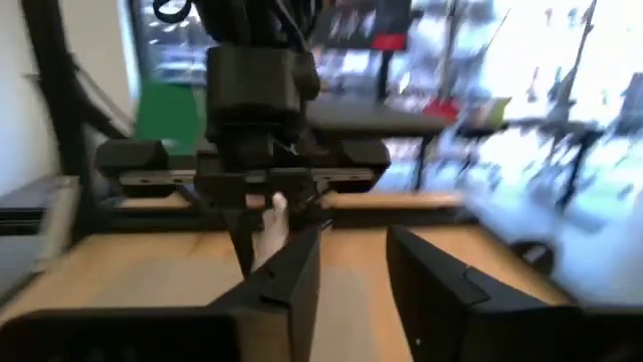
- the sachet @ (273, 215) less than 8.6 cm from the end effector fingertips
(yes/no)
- no
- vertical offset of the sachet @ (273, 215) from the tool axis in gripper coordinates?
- down by 3.8 cm
